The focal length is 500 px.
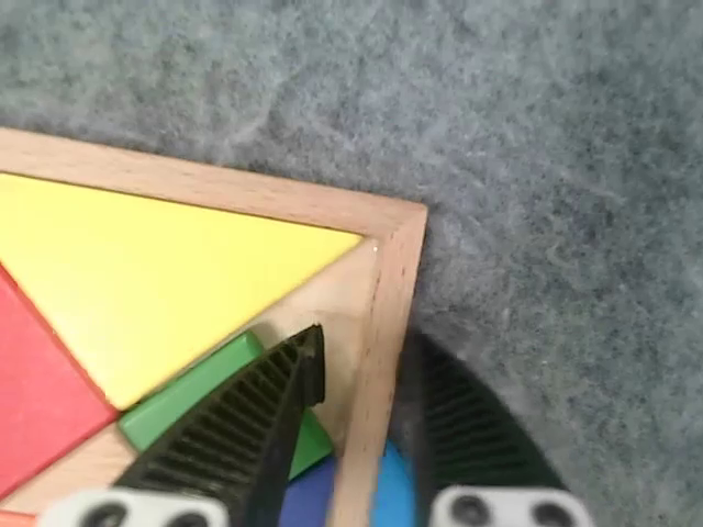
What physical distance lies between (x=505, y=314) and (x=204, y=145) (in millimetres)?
87

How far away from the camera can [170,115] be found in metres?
0.12

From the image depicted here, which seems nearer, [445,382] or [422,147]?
[445,382]

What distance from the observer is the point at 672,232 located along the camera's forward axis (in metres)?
0.13

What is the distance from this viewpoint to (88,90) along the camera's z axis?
4.74 inches

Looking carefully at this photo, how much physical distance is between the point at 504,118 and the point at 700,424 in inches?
3.88

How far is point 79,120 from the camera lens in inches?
4.75

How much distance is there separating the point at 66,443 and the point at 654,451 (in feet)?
0.49

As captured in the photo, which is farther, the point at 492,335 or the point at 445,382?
the point at 492,335

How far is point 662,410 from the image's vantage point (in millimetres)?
134

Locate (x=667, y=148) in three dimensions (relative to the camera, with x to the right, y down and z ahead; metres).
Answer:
(0.083, -0.028, 0.129)

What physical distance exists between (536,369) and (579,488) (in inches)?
1.37

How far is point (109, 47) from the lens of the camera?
0.12m

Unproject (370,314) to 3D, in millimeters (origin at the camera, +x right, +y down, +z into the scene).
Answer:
(6, 14, 125)

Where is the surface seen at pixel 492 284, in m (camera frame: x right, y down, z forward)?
(0.038, 0.007, 0.129)

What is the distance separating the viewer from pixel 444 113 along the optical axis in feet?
0.41

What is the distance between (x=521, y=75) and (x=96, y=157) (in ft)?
0.34

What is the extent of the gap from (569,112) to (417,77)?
40 mm

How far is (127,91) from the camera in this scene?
121 millimetres

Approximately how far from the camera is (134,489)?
77mm
